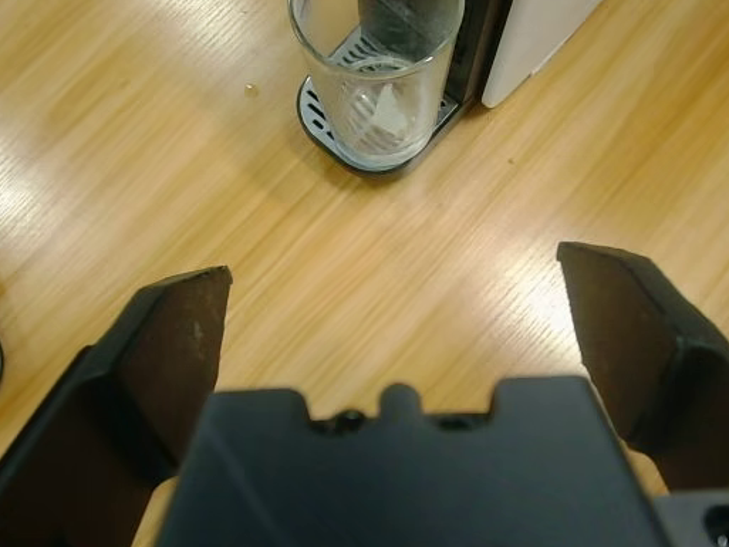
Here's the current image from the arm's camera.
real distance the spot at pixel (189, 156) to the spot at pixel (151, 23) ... 106 millimetres
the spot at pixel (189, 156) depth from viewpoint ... 289 millimetres
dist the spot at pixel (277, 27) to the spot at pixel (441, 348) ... 247 millimetres
